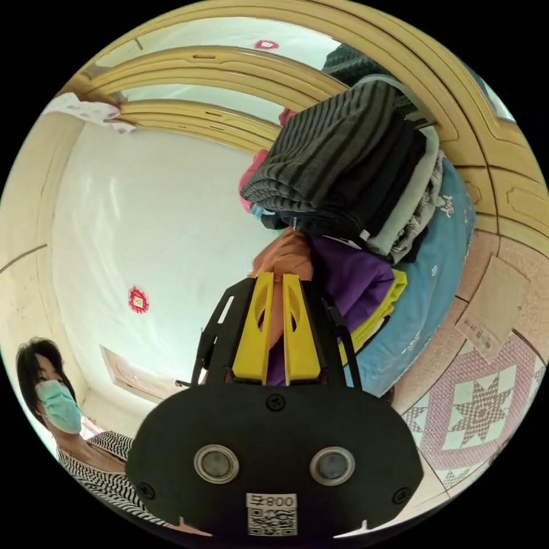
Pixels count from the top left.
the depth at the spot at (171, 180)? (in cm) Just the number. 112.6
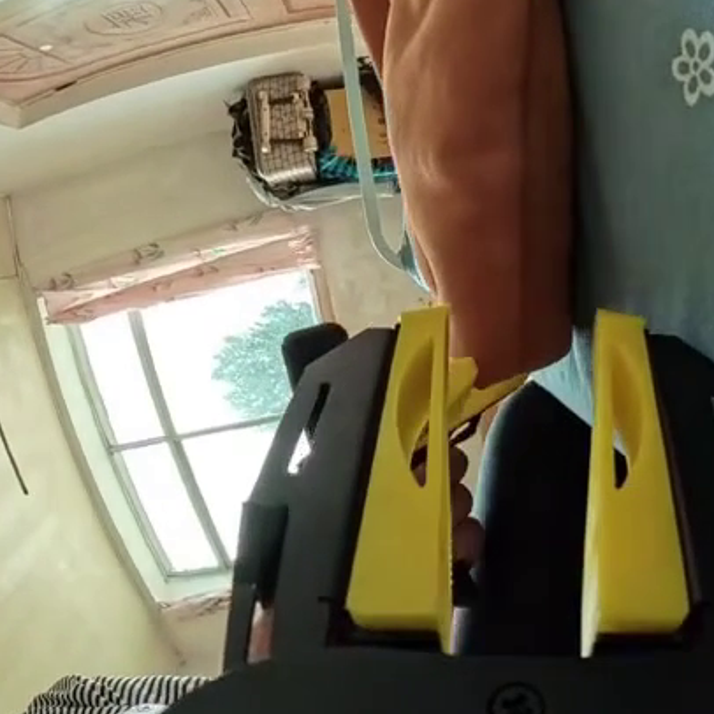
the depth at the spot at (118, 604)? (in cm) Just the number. 461.9
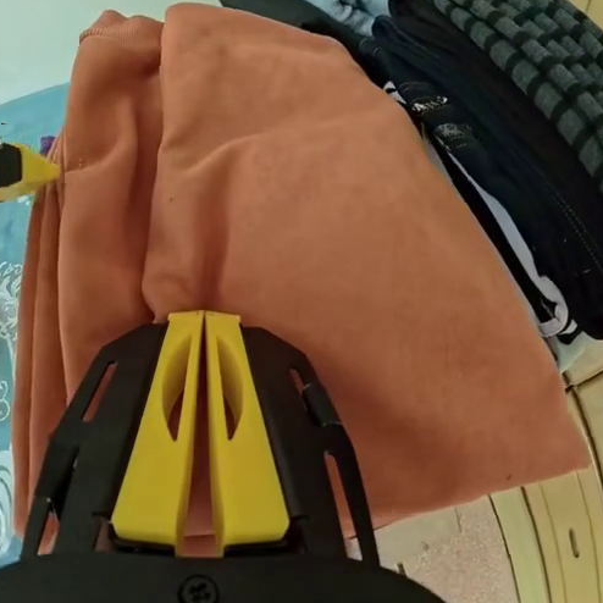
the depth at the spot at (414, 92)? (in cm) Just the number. 38.7
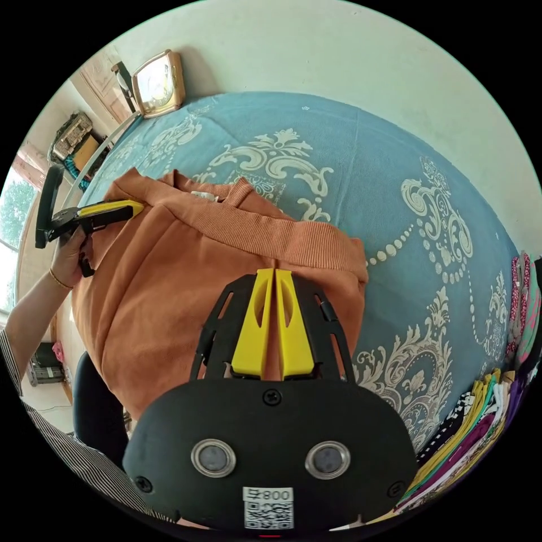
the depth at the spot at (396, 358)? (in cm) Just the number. 21.5
